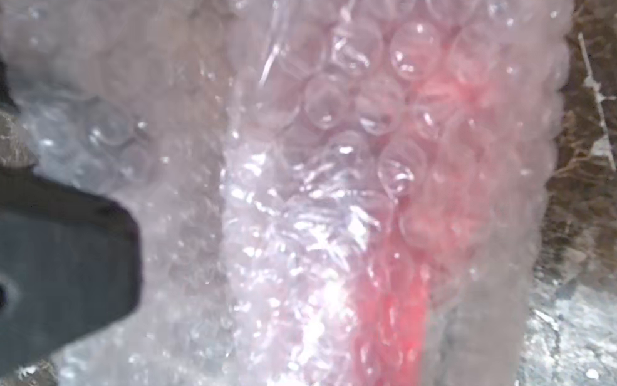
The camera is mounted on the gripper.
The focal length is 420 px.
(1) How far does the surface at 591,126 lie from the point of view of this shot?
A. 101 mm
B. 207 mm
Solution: A
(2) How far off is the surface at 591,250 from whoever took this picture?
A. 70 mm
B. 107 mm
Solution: B
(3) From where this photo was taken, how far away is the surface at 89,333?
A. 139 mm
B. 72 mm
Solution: B
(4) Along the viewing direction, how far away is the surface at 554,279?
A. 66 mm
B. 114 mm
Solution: B
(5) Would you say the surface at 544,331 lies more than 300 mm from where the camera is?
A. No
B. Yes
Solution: A
